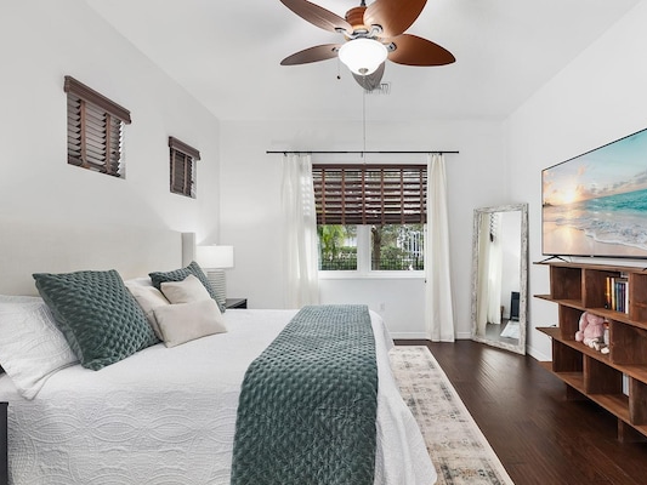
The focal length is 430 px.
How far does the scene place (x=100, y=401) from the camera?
5.61 feet

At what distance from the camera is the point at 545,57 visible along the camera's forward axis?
3365 millimetres

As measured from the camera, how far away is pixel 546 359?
13.2ft

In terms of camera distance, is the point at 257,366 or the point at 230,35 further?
the point at 230,35

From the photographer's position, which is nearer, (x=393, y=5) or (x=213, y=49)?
(x=393, y=5)

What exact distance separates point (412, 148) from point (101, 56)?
339 cm

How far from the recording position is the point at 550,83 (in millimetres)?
3837

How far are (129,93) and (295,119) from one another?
223 centimetres

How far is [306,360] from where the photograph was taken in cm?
182

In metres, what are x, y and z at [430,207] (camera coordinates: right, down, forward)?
(1.28, -0.41, 5.03)

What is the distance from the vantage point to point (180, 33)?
3.10 meters

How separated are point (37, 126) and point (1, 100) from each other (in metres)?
0.23

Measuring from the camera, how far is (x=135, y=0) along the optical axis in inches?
107

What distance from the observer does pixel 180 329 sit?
7.68 ft

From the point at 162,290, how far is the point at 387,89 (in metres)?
2.70

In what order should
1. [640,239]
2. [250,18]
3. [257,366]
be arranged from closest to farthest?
[257,366], [640,239], [250,18]

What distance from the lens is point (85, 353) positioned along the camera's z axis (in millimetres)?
1900

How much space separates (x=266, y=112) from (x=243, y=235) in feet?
4.86

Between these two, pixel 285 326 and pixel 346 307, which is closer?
pixel 285 326

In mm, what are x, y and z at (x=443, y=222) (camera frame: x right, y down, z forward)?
(1431, -238, 4999)

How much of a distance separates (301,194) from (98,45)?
263cm

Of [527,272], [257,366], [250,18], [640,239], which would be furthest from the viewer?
[527,272]

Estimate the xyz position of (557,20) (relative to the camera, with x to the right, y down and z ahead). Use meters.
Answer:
(1.57, -1.50, 2.79)
